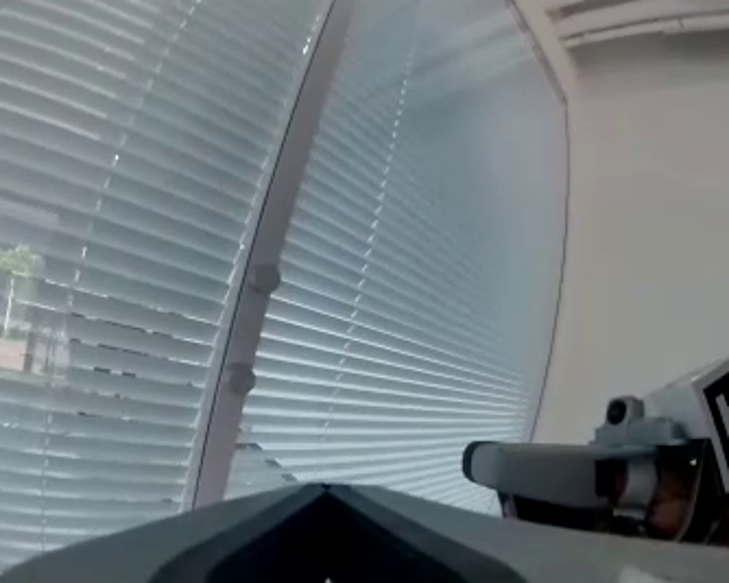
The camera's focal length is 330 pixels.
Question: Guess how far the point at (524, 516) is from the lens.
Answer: around 16.5 centimeters

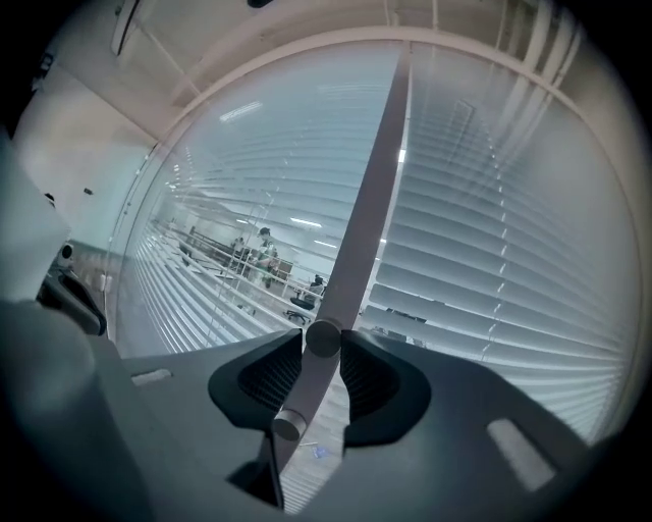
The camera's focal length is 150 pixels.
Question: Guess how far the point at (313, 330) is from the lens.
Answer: around 10.6 centimeters

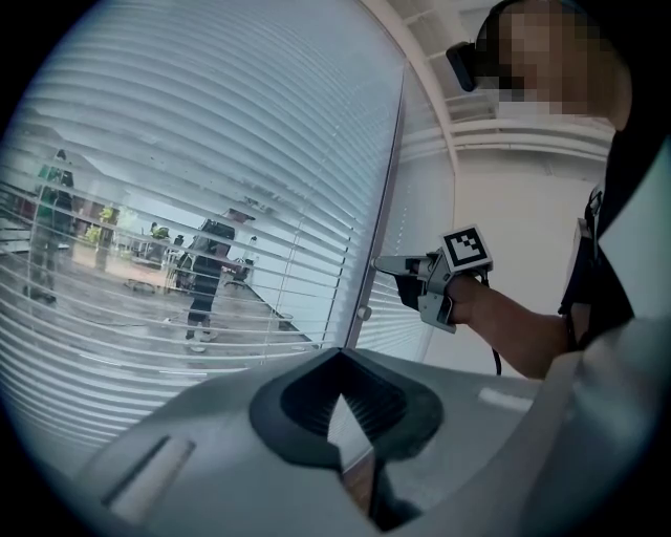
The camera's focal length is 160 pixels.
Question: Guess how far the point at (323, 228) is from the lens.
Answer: around 27.2 centimeters

